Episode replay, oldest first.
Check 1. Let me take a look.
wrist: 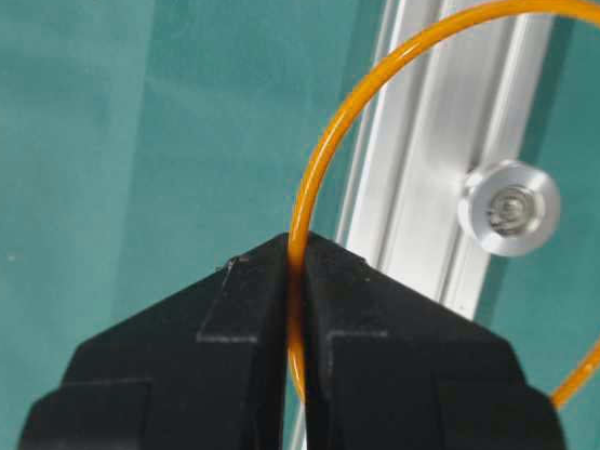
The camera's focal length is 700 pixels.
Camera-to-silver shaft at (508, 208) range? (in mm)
The depth is 242 mm.

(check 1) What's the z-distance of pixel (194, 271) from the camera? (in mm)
The depth is 306 mm.

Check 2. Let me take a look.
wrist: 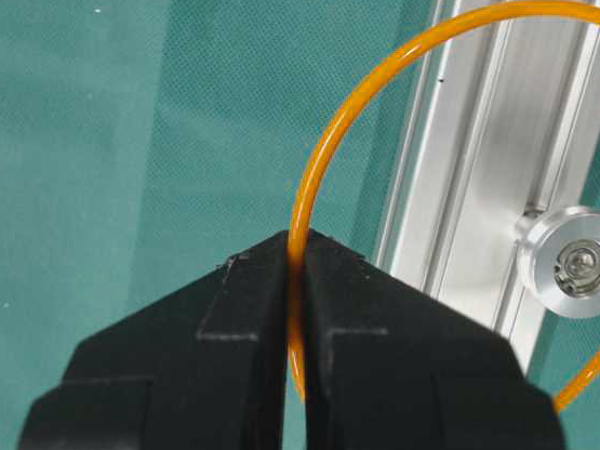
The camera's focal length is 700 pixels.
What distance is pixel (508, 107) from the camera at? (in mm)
233 mm or so.

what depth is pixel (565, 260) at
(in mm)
Close to 207 mm.

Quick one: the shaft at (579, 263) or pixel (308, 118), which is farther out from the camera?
Probably pixel (308, 118).

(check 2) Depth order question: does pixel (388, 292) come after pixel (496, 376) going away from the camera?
Yes.

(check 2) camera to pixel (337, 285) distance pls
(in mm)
Roughly 110 mm from the viewpoint.

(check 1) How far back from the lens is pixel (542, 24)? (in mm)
Roughly 267 mm from the viewpoint.

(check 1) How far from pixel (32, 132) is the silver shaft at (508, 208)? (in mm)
They're about 187 mm apart.

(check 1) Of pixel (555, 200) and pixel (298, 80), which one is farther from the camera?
Pixel (298, 80) lies farther out.

